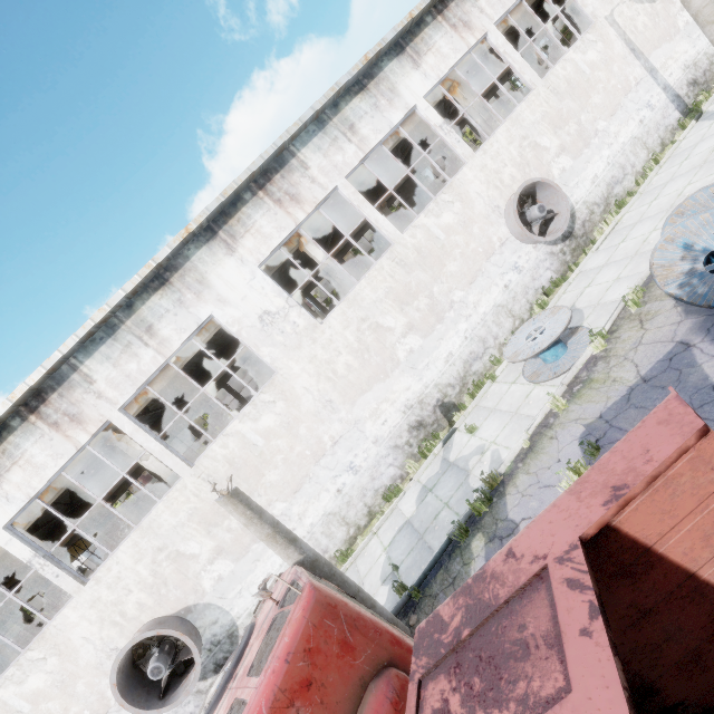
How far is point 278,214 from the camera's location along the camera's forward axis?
11141 mm

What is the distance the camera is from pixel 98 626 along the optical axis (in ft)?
32.3

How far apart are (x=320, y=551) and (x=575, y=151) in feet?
54.9

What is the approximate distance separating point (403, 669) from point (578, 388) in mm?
6768

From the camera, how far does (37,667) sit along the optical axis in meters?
9.55

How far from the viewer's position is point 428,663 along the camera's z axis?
254cm

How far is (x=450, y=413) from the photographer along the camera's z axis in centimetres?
1206

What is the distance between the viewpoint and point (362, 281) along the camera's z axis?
1160cm

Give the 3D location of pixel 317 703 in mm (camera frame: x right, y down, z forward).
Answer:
(-413, 3612, 3723)

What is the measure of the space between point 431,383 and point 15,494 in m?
12.2

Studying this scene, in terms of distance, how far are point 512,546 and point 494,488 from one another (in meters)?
5.96

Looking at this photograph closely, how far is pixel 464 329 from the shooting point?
483 inches

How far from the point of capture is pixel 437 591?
7258 mm

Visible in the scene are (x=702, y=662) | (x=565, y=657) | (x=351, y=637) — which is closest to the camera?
(x=565, y=657)

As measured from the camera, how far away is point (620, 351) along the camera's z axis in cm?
802

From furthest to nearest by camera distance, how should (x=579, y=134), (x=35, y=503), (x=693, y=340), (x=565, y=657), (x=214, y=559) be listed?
(x=579, y=134) → (x=35, y=503) → (x=214, y=559) → (x=693, y=340) → (x=565, y=657)

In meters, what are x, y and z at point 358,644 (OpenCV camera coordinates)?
(0.02, 3.41, 4.23)

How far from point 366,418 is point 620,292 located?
26.1 feet

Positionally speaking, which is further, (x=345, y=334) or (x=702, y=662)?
(x=345, y=334)

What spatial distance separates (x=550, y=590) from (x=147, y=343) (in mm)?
11007

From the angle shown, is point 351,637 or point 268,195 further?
point 268,195

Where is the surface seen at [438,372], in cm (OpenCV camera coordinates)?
(276, 51, 1202)

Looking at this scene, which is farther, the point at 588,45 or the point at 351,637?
the point at 588,45
